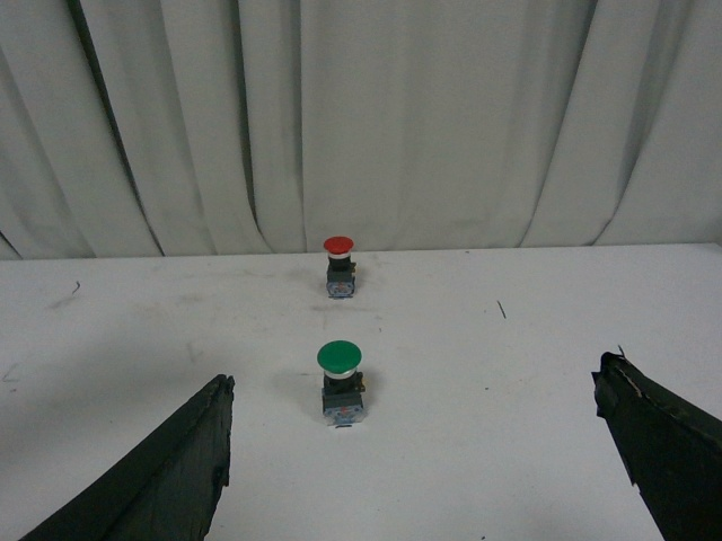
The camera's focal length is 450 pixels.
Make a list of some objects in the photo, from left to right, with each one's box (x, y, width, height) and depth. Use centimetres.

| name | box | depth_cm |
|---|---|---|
| gray curtain | [0, 0, 722, 259] | 57.1 |
| green push button | [317, 340, 44, 34] | 38.4 |
| red push button | [324, 237, 30, 18] | 56.7 |

